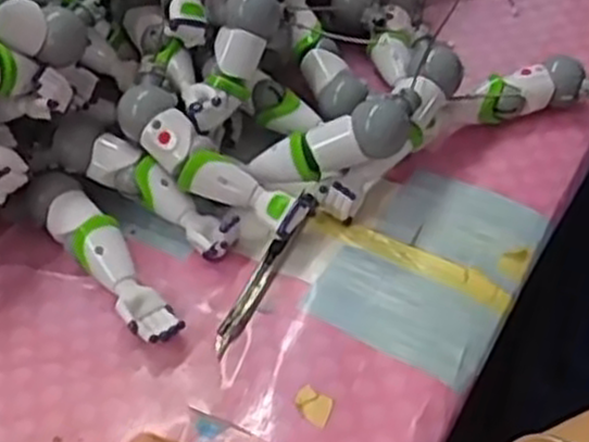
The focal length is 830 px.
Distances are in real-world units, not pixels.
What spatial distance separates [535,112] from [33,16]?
13.38 inches

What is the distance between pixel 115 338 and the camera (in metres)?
0.481

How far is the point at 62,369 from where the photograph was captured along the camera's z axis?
0.469 meters

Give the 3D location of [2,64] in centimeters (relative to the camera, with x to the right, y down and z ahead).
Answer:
(-16.6, -8.9, 47.4)

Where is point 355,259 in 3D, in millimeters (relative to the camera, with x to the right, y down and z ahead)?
(38, 23, 511)

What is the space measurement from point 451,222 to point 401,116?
7.8cm

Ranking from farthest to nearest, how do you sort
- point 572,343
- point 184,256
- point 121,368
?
point 572,343, point 184,256, point 121,368

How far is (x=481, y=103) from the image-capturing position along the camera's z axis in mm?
568

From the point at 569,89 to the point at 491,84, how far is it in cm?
5.8

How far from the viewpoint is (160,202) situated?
52.5 cm

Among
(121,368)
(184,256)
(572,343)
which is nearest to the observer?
(121,368)

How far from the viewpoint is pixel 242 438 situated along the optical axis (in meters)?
0.430

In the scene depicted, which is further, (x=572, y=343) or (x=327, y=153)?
(x=572, y=343)

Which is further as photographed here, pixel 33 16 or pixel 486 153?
pixel 486 153

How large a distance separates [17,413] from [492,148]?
13.68 inches

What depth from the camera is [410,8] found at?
65.3 cm

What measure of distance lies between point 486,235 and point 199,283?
0.181 metres

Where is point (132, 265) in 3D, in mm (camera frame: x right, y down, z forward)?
(-98, 27, 503)

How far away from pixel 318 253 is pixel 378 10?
21.2 centimetres

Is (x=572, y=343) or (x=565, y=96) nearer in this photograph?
(x=565, y=96)

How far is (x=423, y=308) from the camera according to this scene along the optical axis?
48.2 centimetres

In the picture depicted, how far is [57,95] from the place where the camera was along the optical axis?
1.653ft

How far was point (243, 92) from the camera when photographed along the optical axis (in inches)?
21.27
